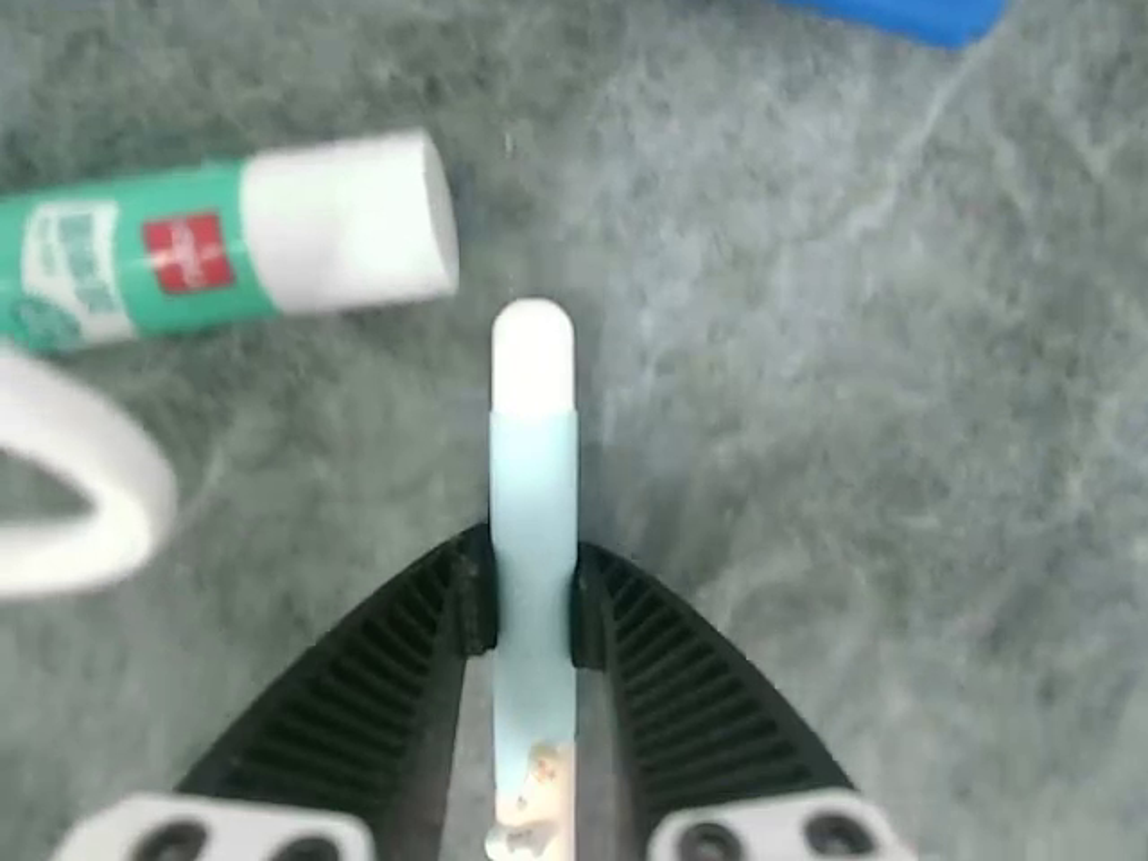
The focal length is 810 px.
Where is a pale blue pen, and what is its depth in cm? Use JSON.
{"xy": [533, 449], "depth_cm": 11.6}
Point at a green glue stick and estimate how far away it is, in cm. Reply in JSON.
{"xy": [235, 243], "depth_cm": 9.8}
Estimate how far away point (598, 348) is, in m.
0.118
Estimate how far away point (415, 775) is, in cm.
8.7
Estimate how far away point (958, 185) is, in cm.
11.2
